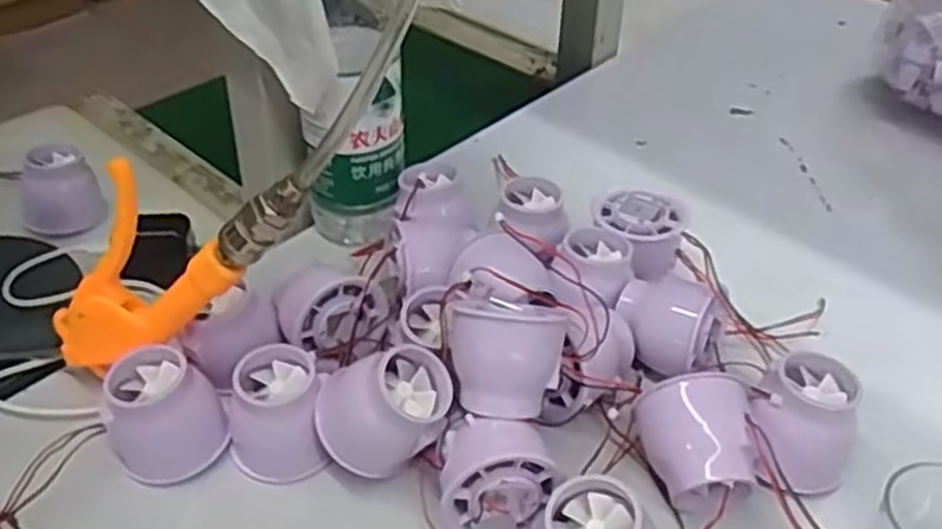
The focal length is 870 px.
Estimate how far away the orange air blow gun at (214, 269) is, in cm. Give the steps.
Edges: (65, 362), (298, 179)
True span ~ 15.1 cm
Span in pixels = sqrt((298 - 65)**2 + (362 - 179)**2) = 296 px
Depth = focal length * true span / span in pixels = 870 * 15.1 / 296 = 44.4 cm
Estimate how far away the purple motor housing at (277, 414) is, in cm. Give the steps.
Edges: (277, 343), (277, 483)
True span ~ 7.3 cm
Span in pixels = 483 - 343 = 140 px
Depth = focal length * true span / span in pixels = 870 * 7.3 / 140 = 45.4 cm
